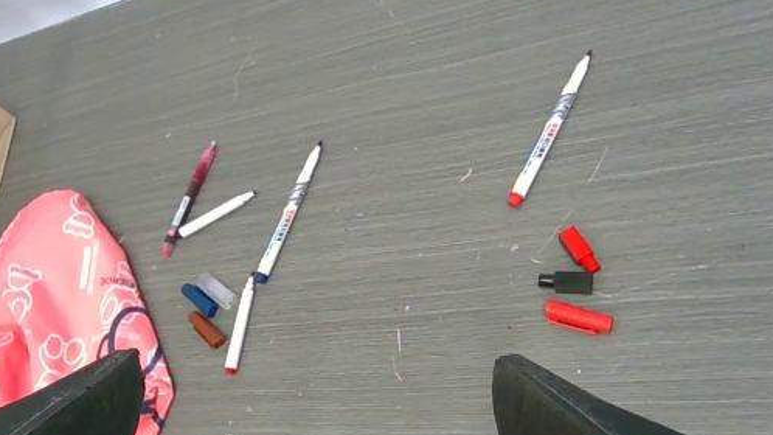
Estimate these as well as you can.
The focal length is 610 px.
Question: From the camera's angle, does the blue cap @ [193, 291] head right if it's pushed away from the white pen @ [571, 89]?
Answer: No

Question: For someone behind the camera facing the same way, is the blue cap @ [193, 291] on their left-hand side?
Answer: Yes

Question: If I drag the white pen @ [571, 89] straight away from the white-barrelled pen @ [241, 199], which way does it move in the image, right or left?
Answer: Right

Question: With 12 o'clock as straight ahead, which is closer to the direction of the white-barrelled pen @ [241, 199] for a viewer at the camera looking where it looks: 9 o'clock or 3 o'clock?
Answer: 9 o'clock

